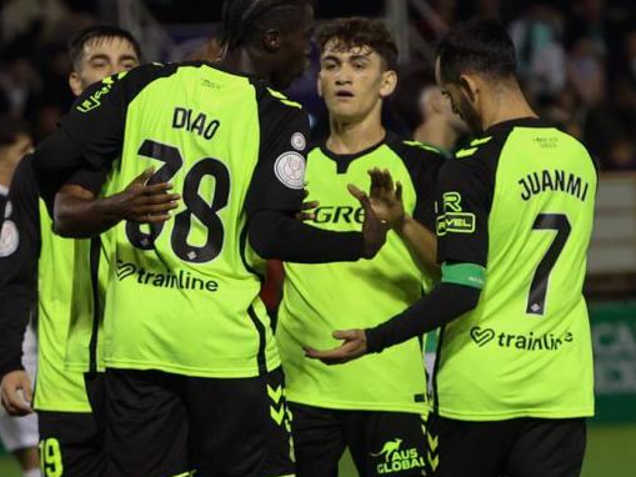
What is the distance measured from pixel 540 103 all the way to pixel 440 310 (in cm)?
2549

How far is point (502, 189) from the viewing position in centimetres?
1186

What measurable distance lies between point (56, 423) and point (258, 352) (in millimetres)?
1992

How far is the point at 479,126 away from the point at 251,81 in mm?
1103

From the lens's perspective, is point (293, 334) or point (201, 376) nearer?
point (201, 376)

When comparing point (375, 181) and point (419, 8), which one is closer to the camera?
point (375, 181)

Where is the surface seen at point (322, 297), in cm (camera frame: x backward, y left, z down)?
(-1445, -2, 24)

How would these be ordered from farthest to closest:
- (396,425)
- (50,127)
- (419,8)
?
(419,8), (50,127), (396,425)

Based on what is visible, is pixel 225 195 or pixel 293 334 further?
pixel 293 334

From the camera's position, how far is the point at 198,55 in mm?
14864

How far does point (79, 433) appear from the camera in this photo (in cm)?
1332

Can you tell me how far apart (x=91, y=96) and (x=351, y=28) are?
131 inches

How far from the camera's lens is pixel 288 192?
37.3 ft

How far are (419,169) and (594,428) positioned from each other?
52.4 ft

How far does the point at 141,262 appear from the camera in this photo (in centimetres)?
1146

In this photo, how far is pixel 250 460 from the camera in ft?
37.8

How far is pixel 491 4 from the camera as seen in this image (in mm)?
40481

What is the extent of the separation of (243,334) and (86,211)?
2.15 feet

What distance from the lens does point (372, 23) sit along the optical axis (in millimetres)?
14829

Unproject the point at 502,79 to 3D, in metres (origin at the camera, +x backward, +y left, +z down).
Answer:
(-12.22, -0.63, -0.54)

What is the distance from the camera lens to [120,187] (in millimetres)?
11613

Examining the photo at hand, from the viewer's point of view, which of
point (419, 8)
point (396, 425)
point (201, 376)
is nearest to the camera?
point (201, 376)

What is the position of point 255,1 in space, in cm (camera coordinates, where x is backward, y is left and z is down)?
(-1165, 20, -76)
